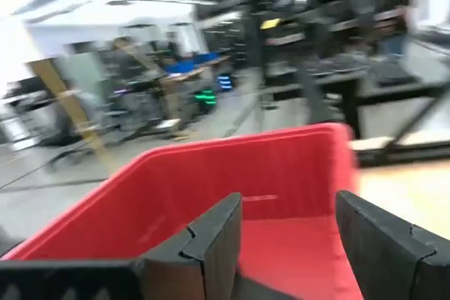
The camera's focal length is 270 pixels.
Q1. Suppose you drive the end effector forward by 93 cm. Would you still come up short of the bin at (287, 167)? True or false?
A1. false

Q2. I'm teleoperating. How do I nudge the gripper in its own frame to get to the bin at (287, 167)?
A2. 3.8 cm to the right, 15.7 cm down, 40.6 cm forward

